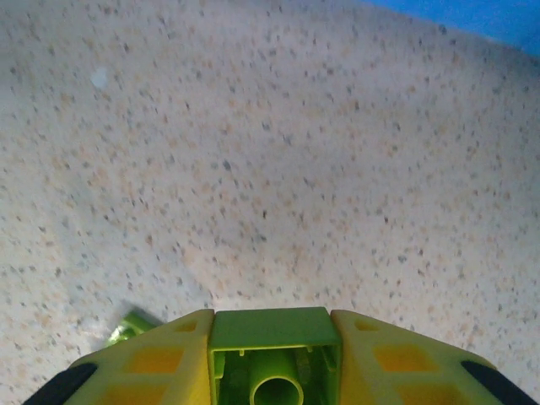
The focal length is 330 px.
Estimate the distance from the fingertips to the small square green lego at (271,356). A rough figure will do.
11 mm
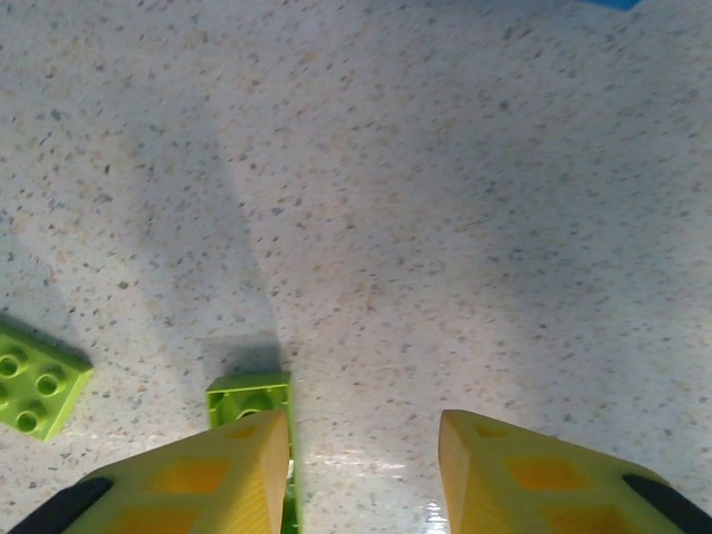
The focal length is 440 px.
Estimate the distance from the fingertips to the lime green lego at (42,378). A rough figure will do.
145 mm
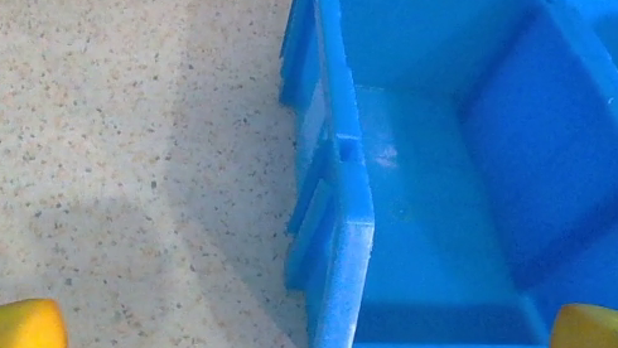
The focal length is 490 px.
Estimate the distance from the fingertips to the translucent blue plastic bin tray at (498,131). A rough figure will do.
267 mm
